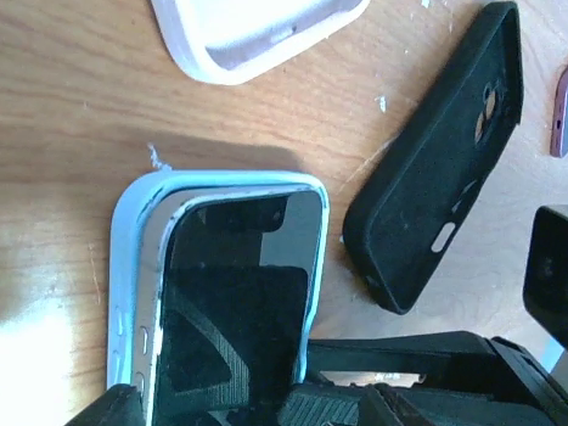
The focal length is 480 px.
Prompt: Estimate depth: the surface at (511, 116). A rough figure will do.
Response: approx. 0.28 metres

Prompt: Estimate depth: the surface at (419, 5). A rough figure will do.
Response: approx. 0.20 metres

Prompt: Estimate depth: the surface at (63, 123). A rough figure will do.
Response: approx. 0.10 metres

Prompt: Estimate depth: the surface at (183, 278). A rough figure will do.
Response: approx. 0.11 metres

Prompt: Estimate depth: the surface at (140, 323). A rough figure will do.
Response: approx. 0.11 metres

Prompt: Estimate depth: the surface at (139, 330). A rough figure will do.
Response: approx. 0.11 metres

